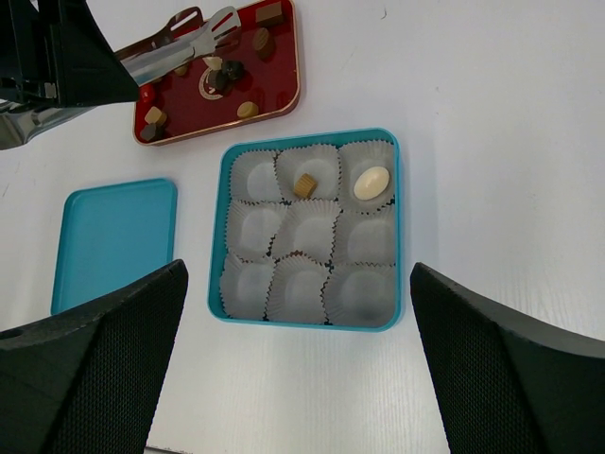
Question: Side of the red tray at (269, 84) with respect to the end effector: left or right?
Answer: left

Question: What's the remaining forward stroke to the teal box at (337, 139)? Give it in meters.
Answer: 0.223 meters

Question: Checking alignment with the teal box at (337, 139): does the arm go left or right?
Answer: right

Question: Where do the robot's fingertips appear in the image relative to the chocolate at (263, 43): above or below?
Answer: below

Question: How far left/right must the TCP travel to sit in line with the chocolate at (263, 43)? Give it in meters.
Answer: left: 0.050 meters

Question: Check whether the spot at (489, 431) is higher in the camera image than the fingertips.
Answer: no

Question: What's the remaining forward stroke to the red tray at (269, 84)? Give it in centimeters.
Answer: 34.6 centimeters

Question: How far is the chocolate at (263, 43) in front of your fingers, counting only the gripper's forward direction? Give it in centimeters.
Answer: 38.5 centimeters

